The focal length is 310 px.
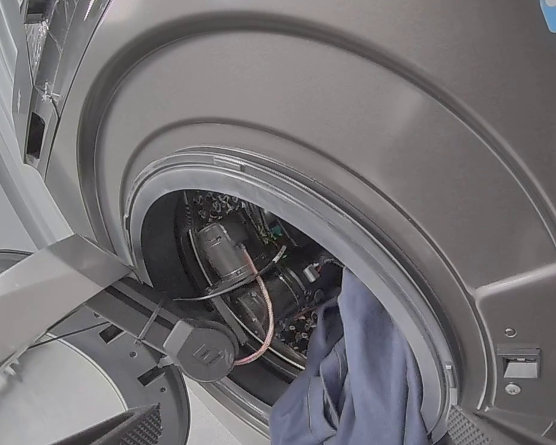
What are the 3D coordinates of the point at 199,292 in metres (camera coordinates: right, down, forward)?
(-0.101, 0.088, 0.382)

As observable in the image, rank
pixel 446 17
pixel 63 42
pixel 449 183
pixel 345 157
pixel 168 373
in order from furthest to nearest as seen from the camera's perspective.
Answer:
pixel 168 373, pixel 63 42, pixel 345 157, pixel 449 183, pixel 446 17

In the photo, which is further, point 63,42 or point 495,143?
point 63,42

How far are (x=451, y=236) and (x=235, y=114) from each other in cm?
11.4

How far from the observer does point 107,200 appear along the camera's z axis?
0.295 meters

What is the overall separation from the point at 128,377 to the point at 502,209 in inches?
16.75

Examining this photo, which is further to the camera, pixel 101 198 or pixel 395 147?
pixel 101 198

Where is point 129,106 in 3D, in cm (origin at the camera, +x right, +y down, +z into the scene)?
(-10.0, -8.0, 19.5)

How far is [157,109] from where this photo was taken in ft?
0.594

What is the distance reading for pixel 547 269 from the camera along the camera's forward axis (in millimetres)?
91

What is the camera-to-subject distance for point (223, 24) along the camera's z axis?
0.120 meters

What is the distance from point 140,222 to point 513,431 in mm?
278

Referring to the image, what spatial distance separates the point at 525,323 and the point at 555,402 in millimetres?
61

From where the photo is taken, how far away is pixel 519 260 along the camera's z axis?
0.323 ft

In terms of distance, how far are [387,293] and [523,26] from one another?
0.119 metres

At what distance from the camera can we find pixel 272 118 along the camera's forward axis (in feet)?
0.454

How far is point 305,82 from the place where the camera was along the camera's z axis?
0.385ft

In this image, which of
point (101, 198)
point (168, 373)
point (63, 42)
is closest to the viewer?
point (63, 42)

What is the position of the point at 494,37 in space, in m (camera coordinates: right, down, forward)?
(0.060, -0.054, 0.070)

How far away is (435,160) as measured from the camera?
103 mm

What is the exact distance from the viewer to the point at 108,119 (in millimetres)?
217

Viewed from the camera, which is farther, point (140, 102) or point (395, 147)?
point (140, 102)

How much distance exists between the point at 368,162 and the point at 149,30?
0.128 metres
